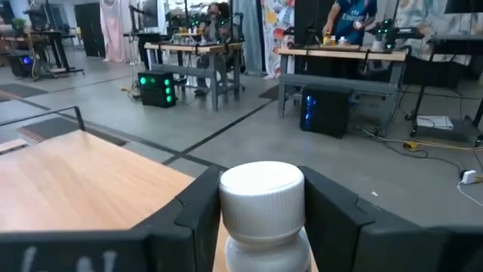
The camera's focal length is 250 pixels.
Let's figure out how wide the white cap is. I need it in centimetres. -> 2.8 cm.
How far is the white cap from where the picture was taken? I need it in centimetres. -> 7.8 cm.
